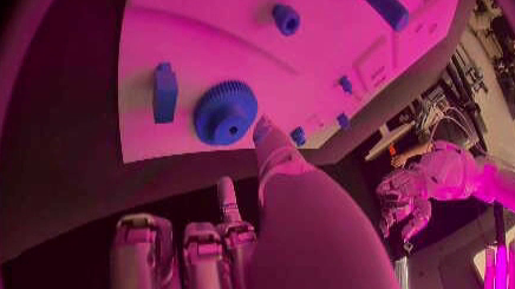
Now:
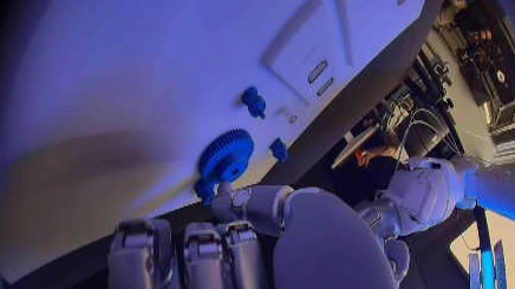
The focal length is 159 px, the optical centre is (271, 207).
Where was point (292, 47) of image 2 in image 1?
[369, 59]
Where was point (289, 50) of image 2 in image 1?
[368, 60]
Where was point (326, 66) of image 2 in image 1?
[383, 69]
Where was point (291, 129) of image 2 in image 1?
[353, 107]
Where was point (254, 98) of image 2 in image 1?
[346, 82]
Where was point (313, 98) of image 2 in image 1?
[371, 88]
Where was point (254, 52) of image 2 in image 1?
[353, 58]
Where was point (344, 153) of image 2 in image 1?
[379, 146]
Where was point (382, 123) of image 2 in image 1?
[417, 120]
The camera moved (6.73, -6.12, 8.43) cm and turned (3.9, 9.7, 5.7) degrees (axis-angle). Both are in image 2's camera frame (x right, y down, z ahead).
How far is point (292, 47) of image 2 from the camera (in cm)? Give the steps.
Match in image 1: (369, 59)
Lens distortion: too large to triangulate
Depth by eye ≈ 8.8 cm
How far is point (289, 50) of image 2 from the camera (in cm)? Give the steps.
Match in image 1: (368, 60)
Lens distortion: too large to triangulate
Depth by eye ≈ 8.8 cm
